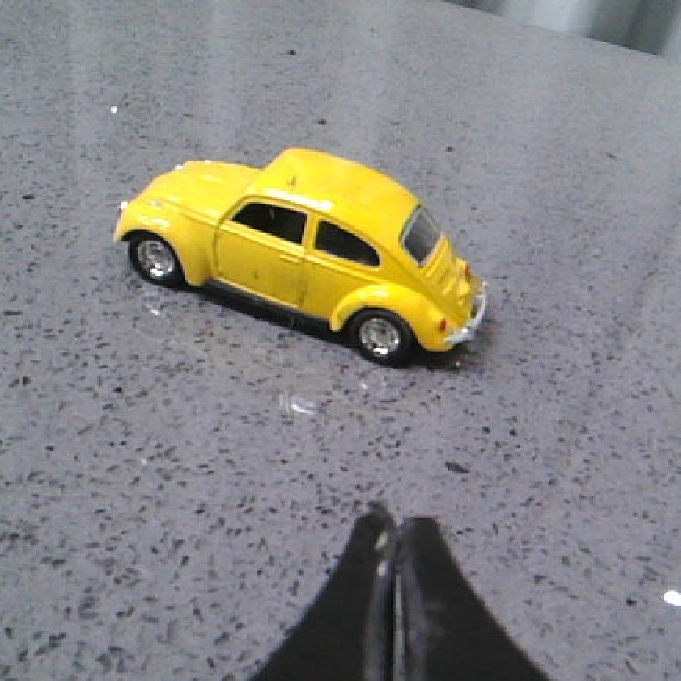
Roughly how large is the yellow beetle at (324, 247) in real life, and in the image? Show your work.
Real span ~ 10.4 cm
Endpoints: (150, 185), (485, 304)
Span in pixels = sqrt((485 - 150)**2 + (304 - 185)**2) = 356 px
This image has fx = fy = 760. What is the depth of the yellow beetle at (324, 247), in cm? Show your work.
Depth = focal length * real span / span in pixels = 760 * 10.4 / 356 = 22.2 cm
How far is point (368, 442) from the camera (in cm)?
19.2
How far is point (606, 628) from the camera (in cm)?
16.3
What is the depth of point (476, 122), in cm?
39.1
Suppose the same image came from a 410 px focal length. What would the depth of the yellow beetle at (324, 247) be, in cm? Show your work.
Depth = focal length * real span / span in pixels = 410 * 10.4 / 356 = 12.0 cm
